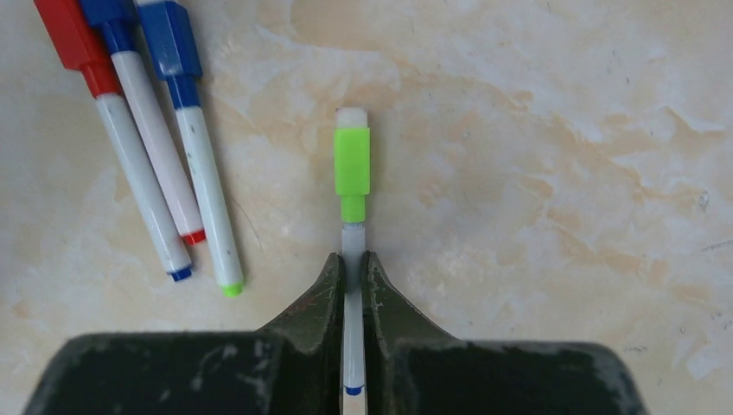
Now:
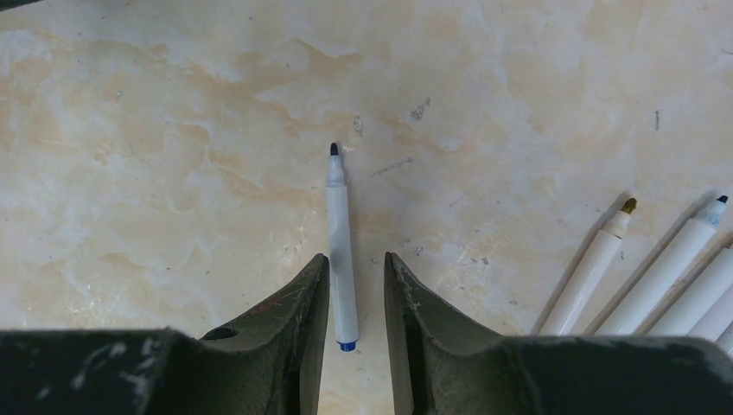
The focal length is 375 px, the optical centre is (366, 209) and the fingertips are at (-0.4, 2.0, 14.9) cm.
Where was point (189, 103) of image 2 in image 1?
[541, 156]
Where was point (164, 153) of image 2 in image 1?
[500, 204]
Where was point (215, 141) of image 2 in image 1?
[557, 198]
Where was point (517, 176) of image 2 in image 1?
out of view
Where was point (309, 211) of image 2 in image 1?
[634, 279]
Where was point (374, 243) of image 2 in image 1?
[688, 315]
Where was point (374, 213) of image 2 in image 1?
[696, 285]
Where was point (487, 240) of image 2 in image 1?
out of view
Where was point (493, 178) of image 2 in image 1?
out of view
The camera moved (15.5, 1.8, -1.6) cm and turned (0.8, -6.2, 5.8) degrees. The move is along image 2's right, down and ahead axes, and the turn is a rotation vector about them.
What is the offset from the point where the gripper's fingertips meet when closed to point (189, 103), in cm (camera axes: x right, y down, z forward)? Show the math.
Match in image 1: (541, 156)
Lens distortion: small
Without the rotation = (541, 156) rotated by (-0.8, 6.2, -5.8) degrees = (586, 138)
Disparity in x = 586 - 189 = 397 px
Pixels from centre = 586 - 366 = 220 px
Depth = (focal length * move right - pixels from centre * move ahead) / disparity = (375 * 15.5 - 220 * (-1.6)) / 397 = (5812.5 - (-352)) / 397 = 6164.5 / 397 = 15.5 cm
Right of the camera = (x - centre x) * depth / focal length = (189 - 366) * 15.5 / 375 = -7.3 cm
Down from the camera = (y - centre y) * depth / focal length = (103 - 209) * 15.5 / 375 = -4.4 cm
Offset = (right, down, depth) - fingertips = (-7.3, -4.4, 15.5) - (-0.4, 2.0, 14.9) = (-6.9, -6.4, 0.6) cm
Would closing now pinch that exact spot? no
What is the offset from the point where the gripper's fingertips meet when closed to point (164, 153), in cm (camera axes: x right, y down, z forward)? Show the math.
Match in image 1: (500, 204)
Lens distortion: small
Without the rotation = (500, 204) rotated by (-0.8, 6.2, -5.8) degrees = (547, 193)
Disparity in x = 547 - 164 = 383 px
Pixels from centre = 547 - 366 = 181 px
Depth = (focal length * move right - pixels from centre * move ahead) / disparity = (375 * 15.5 - 181 * (-1.6)) / 383 = (5812.5 - (-289.6)) / 383 = 6102.1 / 383 = 15.9 cm
Right of the camera = (x - centre x) * depth / focal length = (164 - 366) * 15.9 / 375 = -8.6 cm
Down from the camera = (y - centre y) * depth / focal length = (153 - 209) * 15.9 / 375 = -2.4 cm
Offset = (right, down, depth) - fingertips = (-8.6, -2.4, 15.9) - (-0.4, 2.0, 14.9) = (-8.2, -4.4, 1.0) cm
Would closing now pinch that exact spot? no
